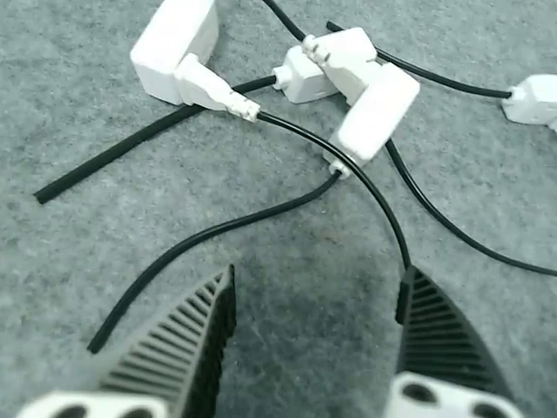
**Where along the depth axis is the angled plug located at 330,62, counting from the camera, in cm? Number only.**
19.1

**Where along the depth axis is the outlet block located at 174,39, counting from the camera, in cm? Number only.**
17.1

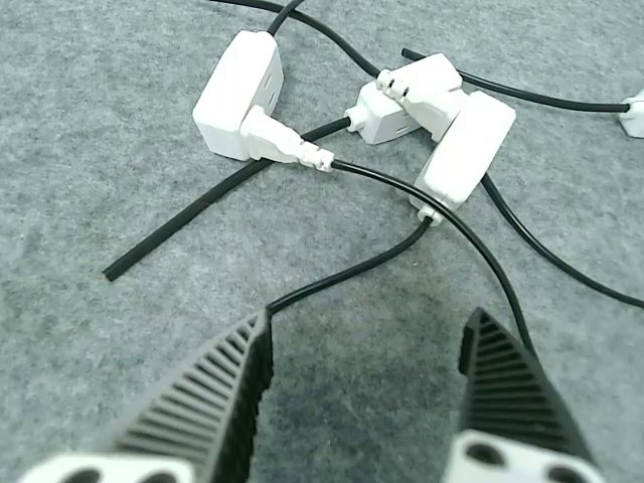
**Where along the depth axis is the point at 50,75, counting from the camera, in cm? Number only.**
21.4

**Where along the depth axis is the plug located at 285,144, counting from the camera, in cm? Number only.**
18.4

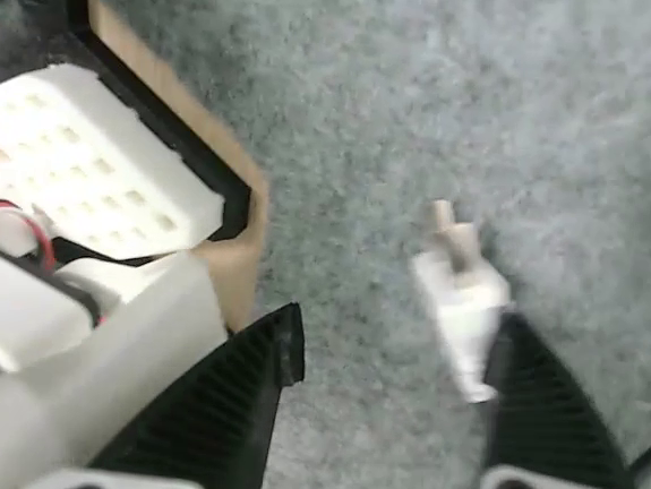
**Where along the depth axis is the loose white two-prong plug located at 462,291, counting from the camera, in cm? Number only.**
11.8

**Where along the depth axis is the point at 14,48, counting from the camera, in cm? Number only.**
13.8

